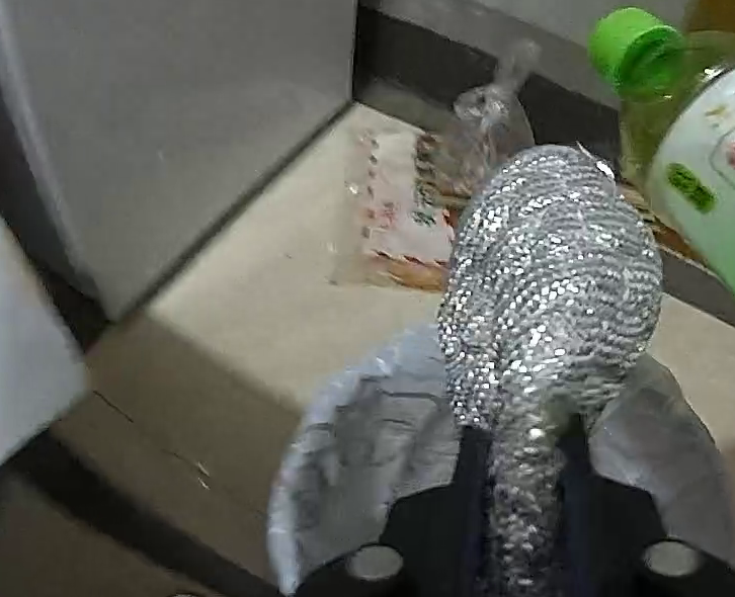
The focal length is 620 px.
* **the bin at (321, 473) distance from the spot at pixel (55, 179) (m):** 0.375
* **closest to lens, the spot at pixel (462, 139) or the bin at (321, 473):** bin at (321, 473)
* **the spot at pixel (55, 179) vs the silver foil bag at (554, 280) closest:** silver foil bag at (554, 280)
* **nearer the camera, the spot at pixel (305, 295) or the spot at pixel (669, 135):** spot at pixel (669, 135)
